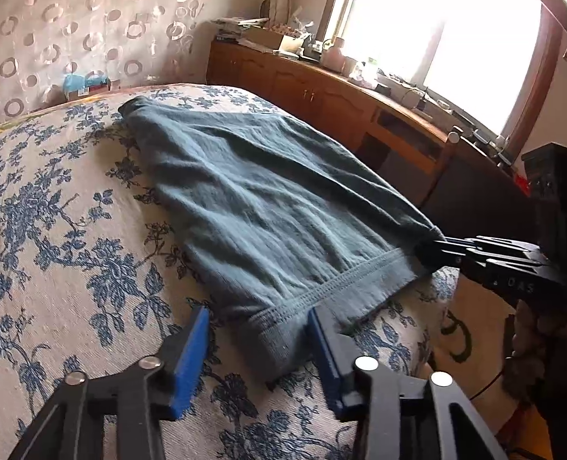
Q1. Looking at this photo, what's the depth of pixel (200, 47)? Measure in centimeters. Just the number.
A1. 159.4

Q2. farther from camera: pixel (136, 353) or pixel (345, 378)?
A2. pixel (136, 353)

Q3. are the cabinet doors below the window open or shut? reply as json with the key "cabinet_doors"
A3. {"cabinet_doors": "shut"}

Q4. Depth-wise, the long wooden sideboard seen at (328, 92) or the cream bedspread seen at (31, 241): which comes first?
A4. cream bedspread

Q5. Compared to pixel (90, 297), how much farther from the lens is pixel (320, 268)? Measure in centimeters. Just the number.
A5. 5.1

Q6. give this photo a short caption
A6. robot grippers handling a grey-blue cloth

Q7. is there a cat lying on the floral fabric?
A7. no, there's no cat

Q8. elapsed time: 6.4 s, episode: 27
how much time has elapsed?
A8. 6.4 s

